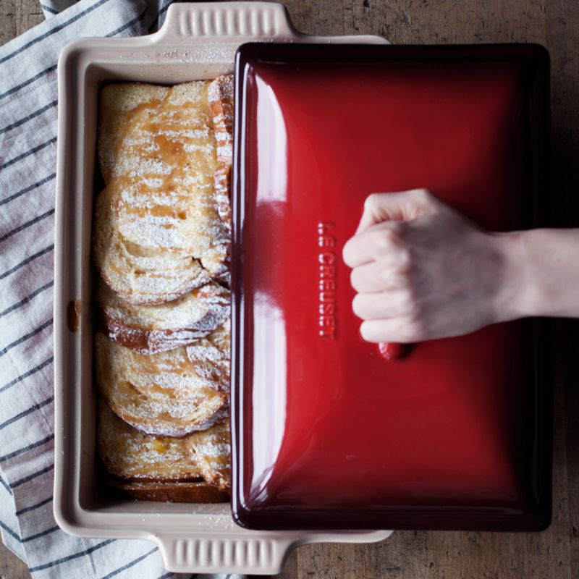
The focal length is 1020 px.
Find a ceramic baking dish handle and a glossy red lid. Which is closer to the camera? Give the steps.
Ceramic baking dish handle: at (224, 554), depth ≈ 75.1 cm
Glossy red lid: at (305, 294), depth ≈ 66.9 cm
Depths: 66.9 < 75.1
Closer to the camera: glossy red lid
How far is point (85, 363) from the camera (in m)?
0.773
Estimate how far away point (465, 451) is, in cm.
67.0
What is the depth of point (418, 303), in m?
0.626
